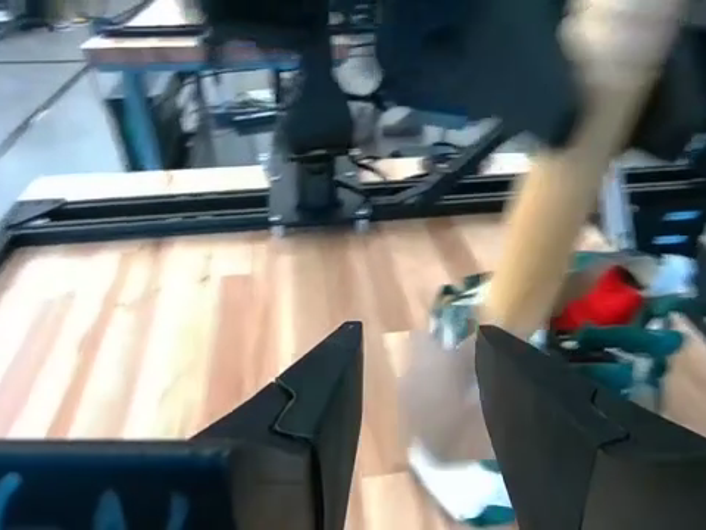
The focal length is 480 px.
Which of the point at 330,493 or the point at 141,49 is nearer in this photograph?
the point at 330,493

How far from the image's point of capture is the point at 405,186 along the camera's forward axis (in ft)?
2.256

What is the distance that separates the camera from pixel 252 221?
0.627 meters

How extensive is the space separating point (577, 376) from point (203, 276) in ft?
1.684

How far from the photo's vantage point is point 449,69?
116mm

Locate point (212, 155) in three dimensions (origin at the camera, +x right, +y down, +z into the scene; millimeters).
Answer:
(-769, -603, 2663)

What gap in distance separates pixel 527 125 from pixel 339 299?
43.1 cm

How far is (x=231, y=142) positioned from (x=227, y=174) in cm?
217.5

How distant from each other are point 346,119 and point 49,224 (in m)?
0.405

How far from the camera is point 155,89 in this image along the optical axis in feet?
6.760

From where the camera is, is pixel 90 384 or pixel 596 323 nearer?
pixel 596 323

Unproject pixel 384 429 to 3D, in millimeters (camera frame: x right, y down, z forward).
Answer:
(26, 133, 385)

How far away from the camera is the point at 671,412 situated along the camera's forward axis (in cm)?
39.2

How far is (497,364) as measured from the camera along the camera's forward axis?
0.286ft

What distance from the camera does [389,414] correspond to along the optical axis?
1.303ft

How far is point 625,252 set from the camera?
34.7 cm

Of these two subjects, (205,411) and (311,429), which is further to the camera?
(205,411)
